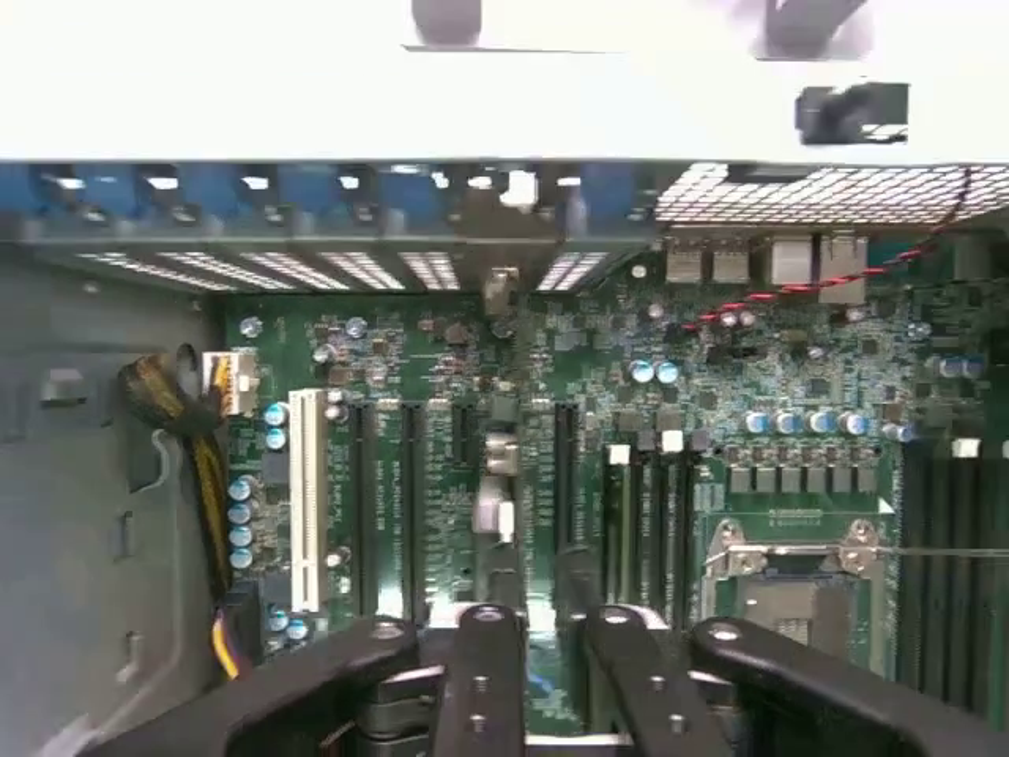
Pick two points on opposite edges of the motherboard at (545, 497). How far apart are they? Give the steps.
Real span ≈ 27.6 cm
Opposite edges: (231, 534), (903, 457)
Span in pixels = √((903 − 231)² + (534 − 457)²) = 676 px
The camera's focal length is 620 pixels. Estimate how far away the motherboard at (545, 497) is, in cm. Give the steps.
Distance = focal length × real span / span in pixels = 620 × 27.6 / 676 = 25.3 cm
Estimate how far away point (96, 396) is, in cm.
17.9
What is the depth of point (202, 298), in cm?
24.0
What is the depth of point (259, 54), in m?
0.097
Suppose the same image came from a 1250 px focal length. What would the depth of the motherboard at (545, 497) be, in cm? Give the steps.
Distance = focal length × real span / span in pixels = 1250 × 27.6 / 676 = 51.0 cm
